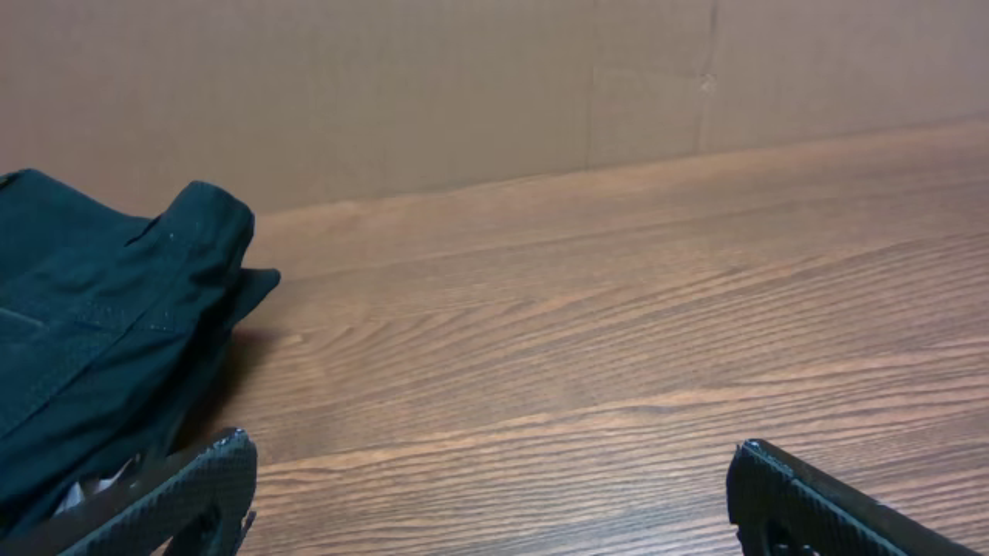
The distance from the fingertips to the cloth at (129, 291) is 9.9 inches.
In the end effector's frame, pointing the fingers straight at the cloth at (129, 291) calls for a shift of 7.5 inches left and 1.9 inches down.
